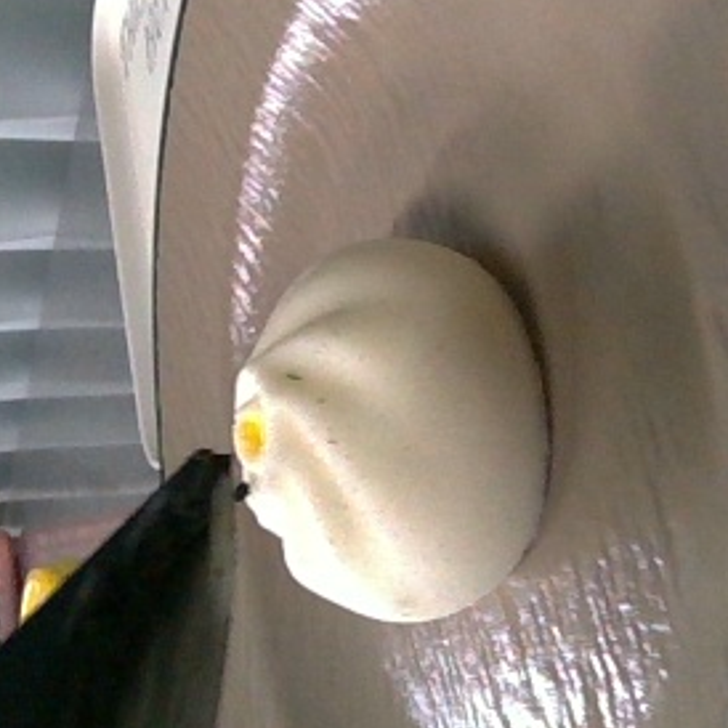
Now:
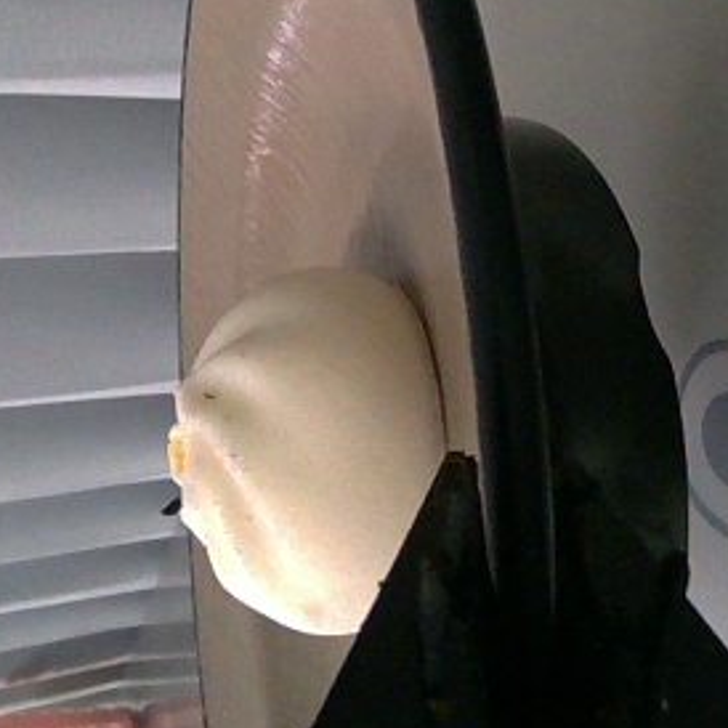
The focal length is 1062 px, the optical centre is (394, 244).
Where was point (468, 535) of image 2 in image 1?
on the gripper
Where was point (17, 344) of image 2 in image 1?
out of view
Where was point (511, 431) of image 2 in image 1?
on the gripper
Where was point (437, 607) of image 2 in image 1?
on the gripper
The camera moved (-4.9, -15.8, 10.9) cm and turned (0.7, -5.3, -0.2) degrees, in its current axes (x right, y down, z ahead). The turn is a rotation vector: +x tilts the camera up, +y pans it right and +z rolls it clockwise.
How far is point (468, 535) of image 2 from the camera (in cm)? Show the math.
Match in image 1: it moves with the camera, so can't triangulate
Depth by eye: about 8.2 cm
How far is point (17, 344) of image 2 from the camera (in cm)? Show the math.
Match in image 1: out of view, so can't triangulate
Depth by eye: about 57.1 cm
